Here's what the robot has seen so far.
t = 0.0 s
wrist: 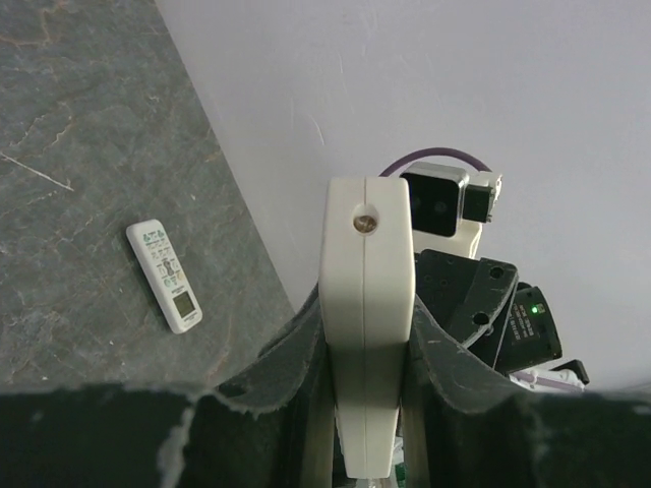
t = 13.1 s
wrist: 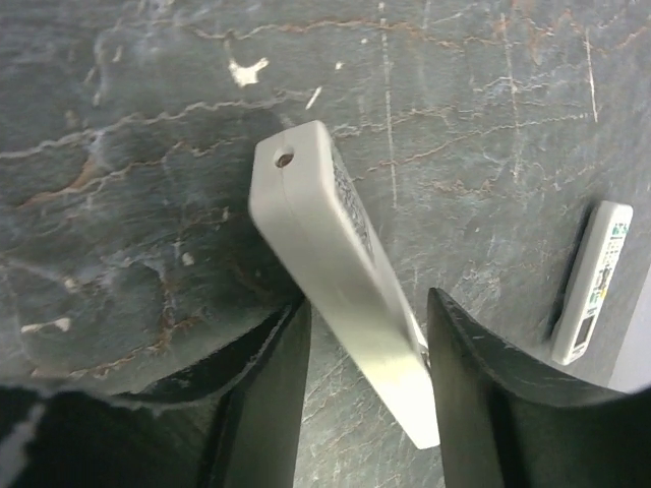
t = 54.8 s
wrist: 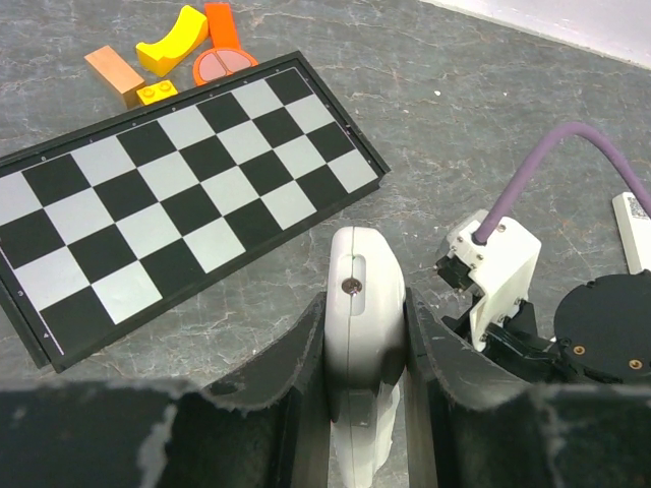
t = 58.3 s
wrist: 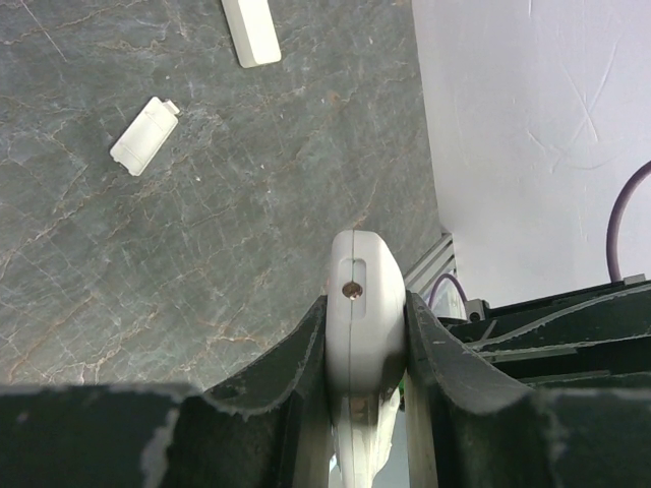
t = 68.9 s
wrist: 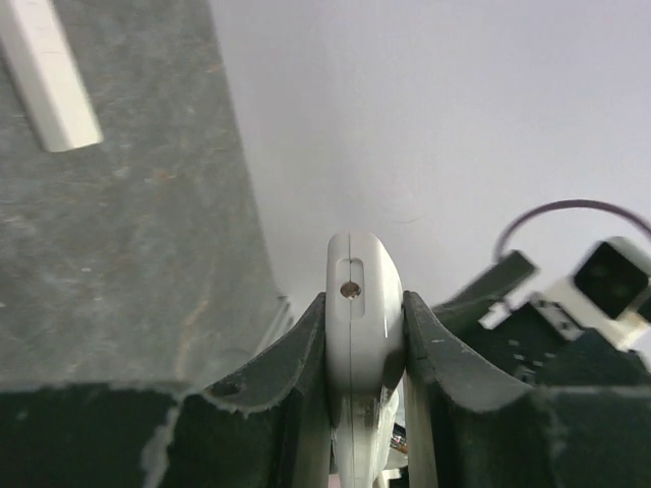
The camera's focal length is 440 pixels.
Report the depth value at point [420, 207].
The estimated depth of point [420, 207] from the camera is 72.7 cm.
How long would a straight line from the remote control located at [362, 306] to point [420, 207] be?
distance from the remote control located at [362, 306] to point [420, 207] is roughly 64.0 cm
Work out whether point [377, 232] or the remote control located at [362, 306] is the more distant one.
Comparing point [377, 232] with the remote control located at [362, 306], the object at greater depth is point [377, 232].
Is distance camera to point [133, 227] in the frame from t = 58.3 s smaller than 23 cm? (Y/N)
N
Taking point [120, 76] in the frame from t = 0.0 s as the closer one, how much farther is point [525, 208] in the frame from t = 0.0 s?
Relative to point [120, 76] in the frame from t = 0.0 s, point [525, 208] in the frame from t = 0.0 s is further back by 13.0 cm.
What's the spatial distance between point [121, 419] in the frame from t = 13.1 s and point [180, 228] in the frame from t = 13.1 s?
The distance from point [121, 419] in the frame from t = 13.1 s to point [180, 228] in the frame from t = 13.1 s is 8.0 cm.
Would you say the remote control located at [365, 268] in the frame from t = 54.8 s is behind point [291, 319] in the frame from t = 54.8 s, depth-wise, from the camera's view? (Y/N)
N
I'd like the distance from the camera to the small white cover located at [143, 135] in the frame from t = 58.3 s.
The image puts the small white cover located at [143, 135] in the frame from t = 58.3 s at a depth of 31.8 cm.
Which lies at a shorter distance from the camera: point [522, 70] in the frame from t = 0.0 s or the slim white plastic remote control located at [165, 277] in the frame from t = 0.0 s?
The nearer to the camera, of point [522, 70] in the frame from t = 0.0 s and the slim white plastic remote control located at [165, 277] in the frame from t = 0.0 s, is the slim white plastic remote control located at [165, 277] in the frame from t = 0.0 s.
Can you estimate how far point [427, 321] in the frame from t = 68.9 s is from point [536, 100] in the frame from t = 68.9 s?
Taking depth into account, point [536, 100] in the frame from t = 68.9 s and point [427, 321] in the frame from t = 68.9 s are 66.7 cm apart.
